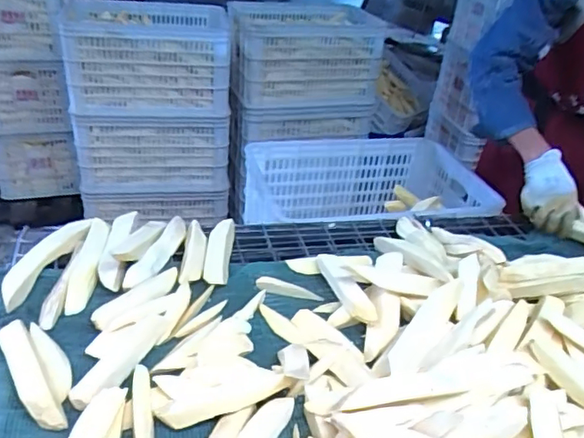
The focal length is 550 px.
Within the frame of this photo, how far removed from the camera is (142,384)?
0.613 m

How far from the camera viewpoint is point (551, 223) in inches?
38.85

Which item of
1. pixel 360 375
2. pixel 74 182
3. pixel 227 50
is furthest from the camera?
pixel 74 182

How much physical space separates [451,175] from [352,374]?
81.2 centimetres

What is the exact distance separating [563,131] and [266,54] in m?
0.956

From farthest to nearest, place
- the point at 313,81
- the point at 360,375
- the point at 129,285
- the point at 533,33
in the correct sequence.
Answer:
the point at 313,81 → the point at 533,33 → the point at 129,285 → the point at 360,375

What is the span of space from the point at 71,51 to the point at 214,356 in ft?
4.362

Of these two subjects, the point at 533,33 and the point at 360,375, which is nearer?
the point at 360,375

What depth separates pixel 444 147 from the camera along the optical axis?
4.265 ft

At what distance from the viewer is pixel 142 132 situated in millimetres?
1793

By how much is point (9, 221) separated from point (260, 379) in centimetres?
197.2

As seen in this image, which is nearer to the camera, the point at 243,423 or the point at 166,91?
the point at 243,423

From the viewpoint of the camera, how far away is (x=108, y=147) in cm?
182.0

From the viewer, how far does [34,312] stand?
721 mm

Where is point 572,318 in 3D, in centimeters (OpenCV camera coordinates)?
(38.8, 13.7, 75.7)

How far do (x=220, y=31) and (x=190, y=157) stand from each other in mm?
438

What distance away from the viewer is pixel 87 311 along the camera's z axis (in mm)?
741

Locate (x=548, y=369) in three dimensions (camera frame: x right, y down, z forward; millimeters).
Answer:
(308, 181, 659)

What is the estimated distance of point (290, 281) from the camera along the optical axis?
84.1 cm

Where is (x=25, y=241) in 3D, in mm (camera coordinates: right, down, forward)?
(-410, 35, 848)

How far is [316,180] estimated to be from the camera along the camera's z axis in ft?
4.595

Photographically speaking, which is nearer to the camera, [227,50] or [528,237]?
[528,237]

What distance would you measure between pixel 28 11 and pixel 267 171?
3.965ft
